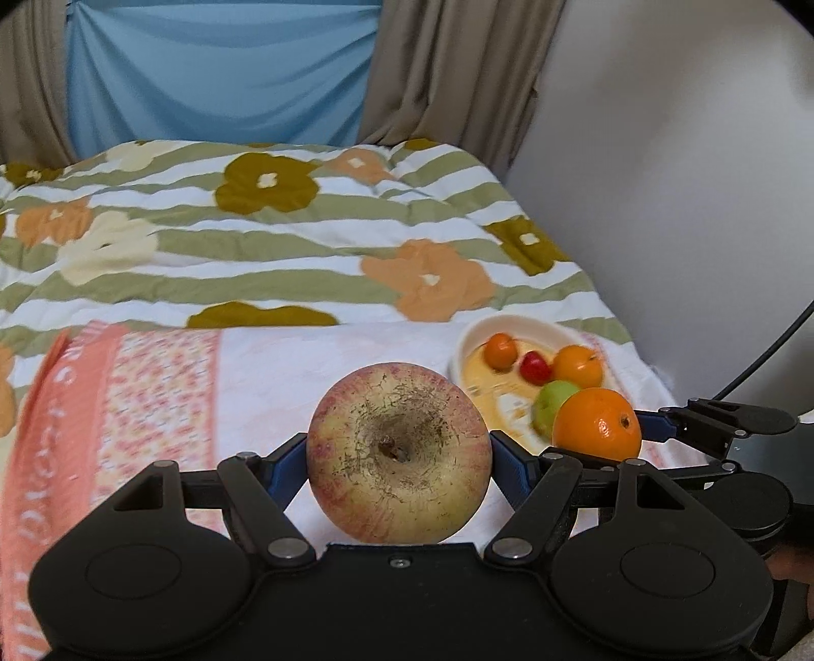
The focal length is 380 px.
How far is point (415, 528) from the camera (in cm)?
11.4
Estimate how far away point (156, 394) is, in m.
0.288
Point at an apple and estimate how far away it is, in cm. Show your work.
Position in the image: (397, 446)
Edges: (306, 453), (491, 453)
Size in pixels = 491 − 306 = 185 px
True size ≈ 6.4 cm
Depth = focal length × true size ÷ size in pixels = 380 × 6.4 ÷ 185 = 13.1 cm
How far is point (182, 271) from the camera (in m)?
0.645
